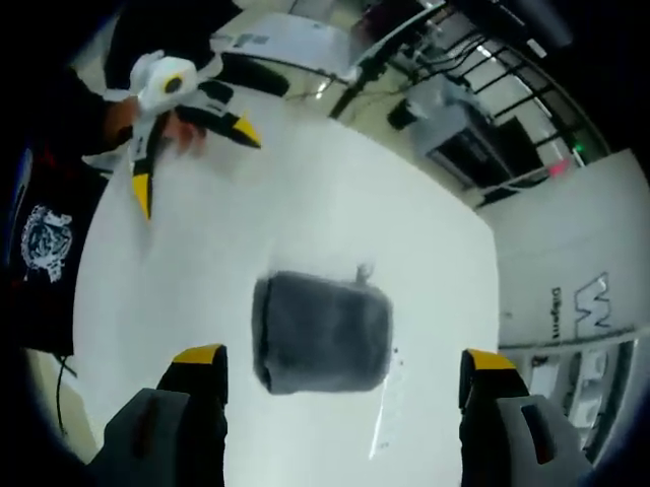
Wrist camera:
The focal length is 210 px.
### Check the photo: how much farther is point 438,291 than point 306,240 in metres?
I'd say 0.139 metres.

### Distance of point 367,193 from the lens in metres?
It's roughly 0.438 metres from the lens.

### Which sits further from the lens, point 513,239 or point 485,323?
Point 513,239 is the farther one.

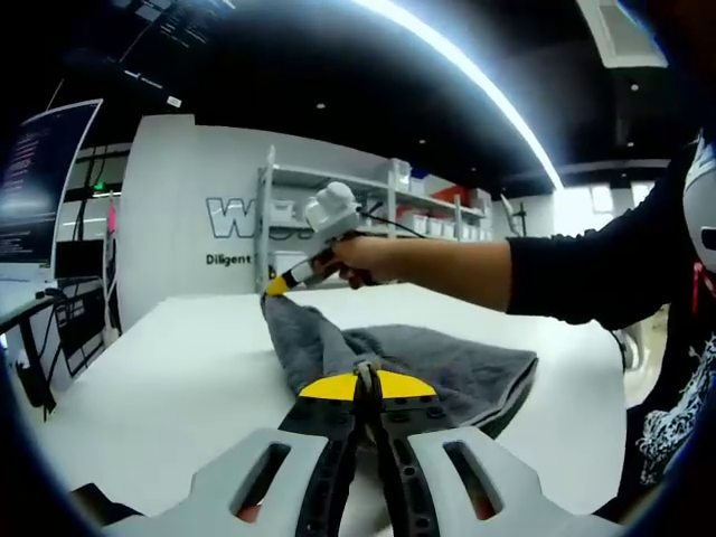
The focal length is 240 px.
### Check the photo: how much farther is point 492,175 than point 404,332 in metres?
I'd say 3.717 metres.

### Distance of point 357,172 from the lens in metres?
It's roughly 3.404 metres from the lens.

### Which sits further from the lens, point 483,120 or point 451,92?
Point 483,120 is the farther one.

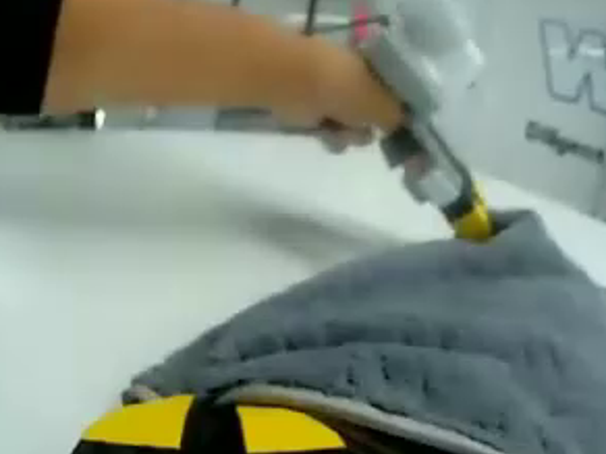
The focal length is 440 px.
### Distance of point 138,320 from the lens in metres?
It's roughly 0.194 metres from the lens.

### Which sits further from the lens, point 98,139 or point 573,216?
Point 573,216 is the farther one.

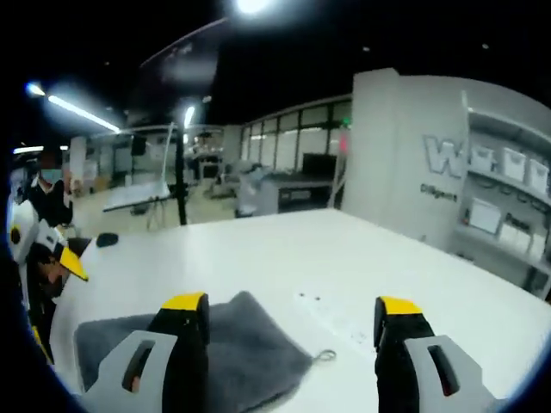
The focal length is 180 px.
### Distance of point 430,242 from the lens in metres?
It's roughly 1.789 metres from the lens.

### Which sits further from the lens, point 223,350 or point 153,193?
Point 153,193 is the farther one.

